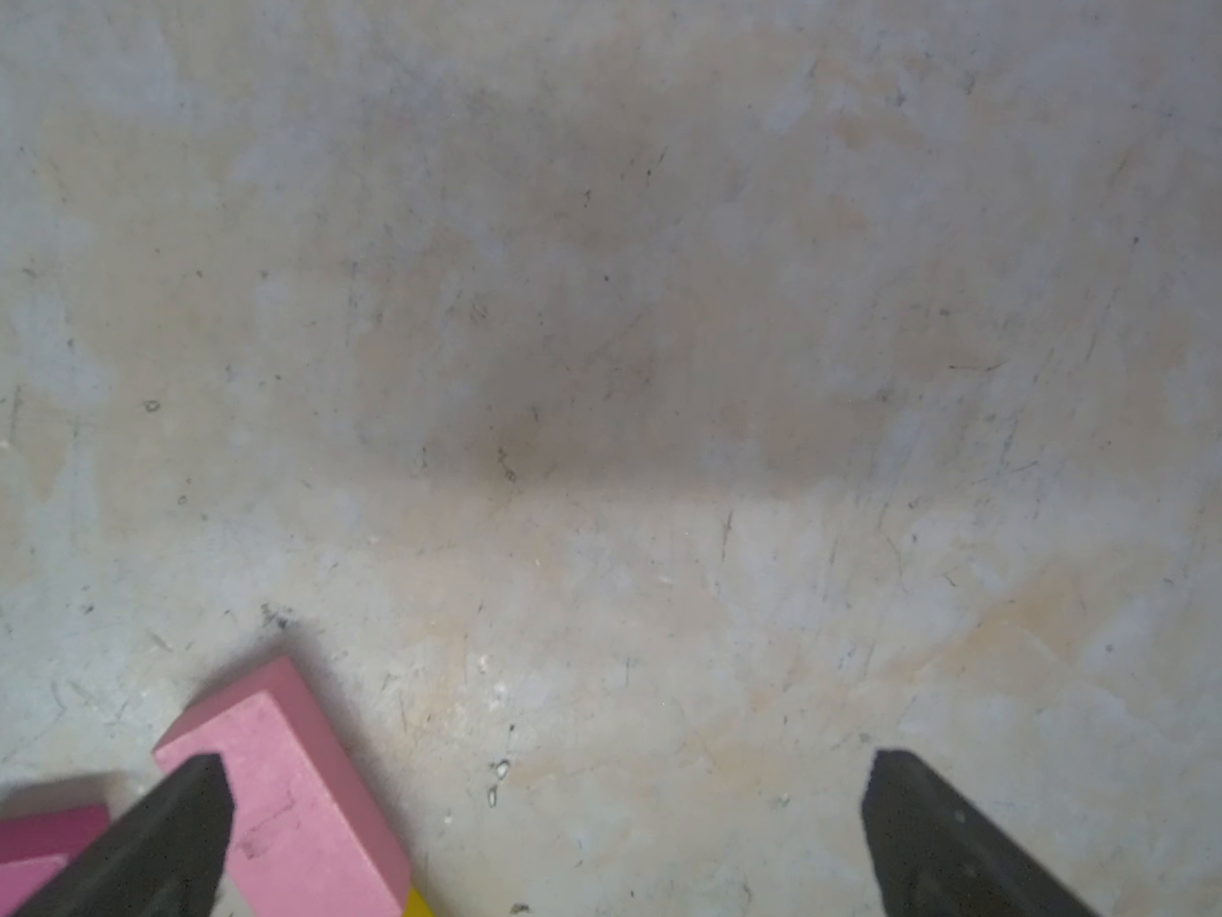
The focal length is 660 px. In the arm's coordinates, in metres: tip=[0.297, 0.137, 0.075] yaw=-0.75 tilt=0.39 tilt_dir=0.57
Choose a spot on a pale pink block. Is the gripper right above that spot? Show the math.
Pale pink block: at (281, 806)
Going straight down, the gripper lands at: (535, 586)
Gap right in the image ≈ -0.055 m
Gap up in the image ≈ -0.038 m
Image right, in the arm's axes = (cos(yaw), sin(yaw)) = (cos(-0.75), sin(-0.75)) = (0.732, -0.682)
Image up, in the arm's axes = (-sin(yaw), cos(yaw)) = (0.682, 0.732)
Move = gap right · image right + gap up · image up = -0.055 · (0.732, -0.682) + (-0.038) · (0.682, 0.732) = (-0.066, 0.010) m
Target = tip + move = (0.297, 0.137) + (-0.066, 0.010) = (0.231, 0.147) m
Distance to move = √((-0.066)² + 0.010²) = 0.067 m
Lined up (within 0.02 m)? 0.067 ≥ 0.02, so no
